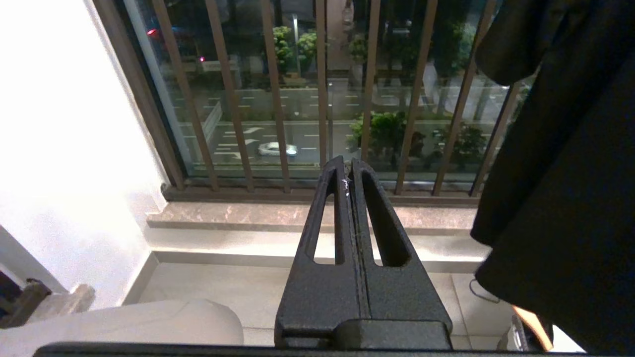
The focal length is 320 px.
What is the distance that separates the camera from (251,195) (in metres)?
1.116

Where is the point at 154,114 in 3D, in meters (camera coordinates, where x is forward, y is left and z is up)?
(0.972, 0.492, 0.202)

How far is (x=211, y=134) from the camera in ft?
3.378

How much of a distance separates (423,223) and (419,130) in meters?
0.316

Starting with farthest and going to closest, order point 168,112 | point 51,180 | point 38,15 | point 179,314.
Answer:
point 168,112
point 51,180
point 38,15
point 179,314

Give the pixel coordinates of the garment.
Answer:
(561, 173)

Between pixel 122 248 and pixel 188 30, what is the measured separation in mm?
749

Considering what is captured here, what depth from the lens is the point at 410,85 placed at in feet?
2.858

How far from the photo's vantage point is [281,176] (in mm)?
1118

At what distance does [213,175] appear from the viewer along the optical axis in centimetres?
107.9

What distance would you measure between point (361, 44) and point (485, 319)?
3.235 ft

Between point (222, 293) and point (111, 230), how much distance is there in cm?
42.9

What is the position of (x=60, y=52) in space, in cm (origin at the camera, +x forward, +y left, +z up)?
(76.9, 61.3, 30.8)

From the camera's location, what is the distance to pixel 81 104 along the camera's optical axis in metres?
0.837

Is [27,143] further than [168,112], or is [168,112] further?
[168,112]

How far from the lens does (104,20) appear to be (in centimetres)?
79.5

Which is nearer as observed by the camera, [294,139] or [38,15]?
[38,15]

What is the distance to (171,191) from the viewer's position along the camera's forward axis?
44.15 inches
